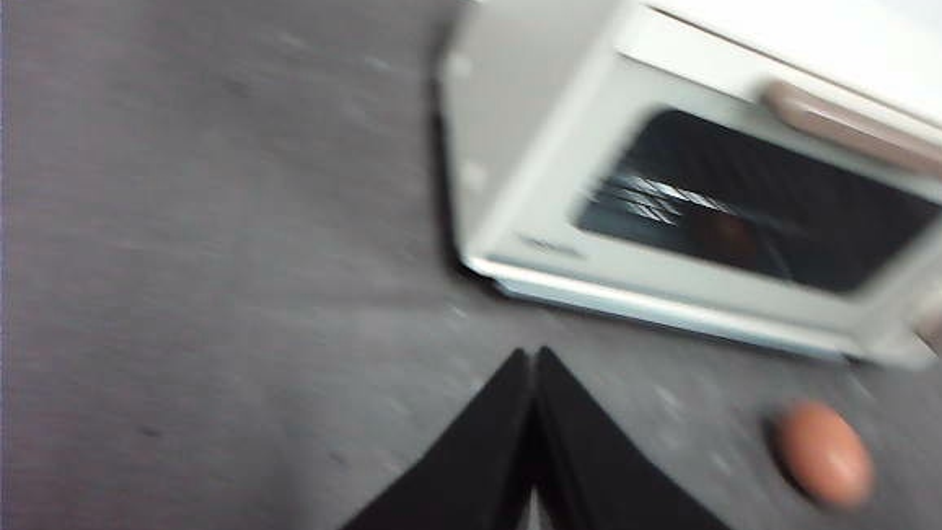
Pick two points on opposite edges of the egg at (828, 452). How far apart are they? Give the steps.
True span ≈ 5.0 cm
Edges: (785, 477), (859, 435)
Span in the image = √((859 − 785)² + (477 − 435)²) = 85 px
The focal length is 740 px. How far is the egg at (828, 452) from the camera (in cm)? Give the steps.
Depth = focal length × true span ÷ span in the image = 740 × 5.0 ÷ 85 = 43.5 cm
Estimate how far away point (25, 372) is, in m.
0.283
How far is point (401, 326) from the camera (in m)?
0.387
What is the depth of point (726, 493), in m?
0.407
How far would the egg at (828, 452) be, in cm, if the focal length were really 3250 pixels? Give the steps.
Depth = focal length × true span ÷ span in the image = 3250 × 5.0 ÷ 85 = 191.2 cm
